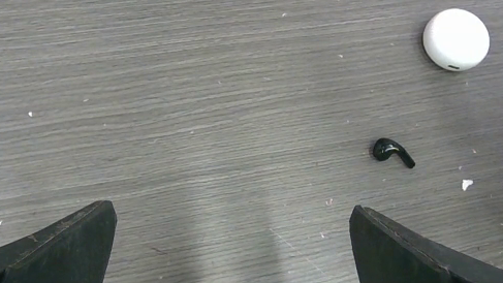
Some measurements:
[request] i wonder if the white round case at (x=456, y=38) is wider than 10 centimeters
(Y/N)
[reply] N
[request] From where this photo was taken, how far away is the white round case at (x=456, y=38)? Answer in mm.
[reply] 302 millimeters
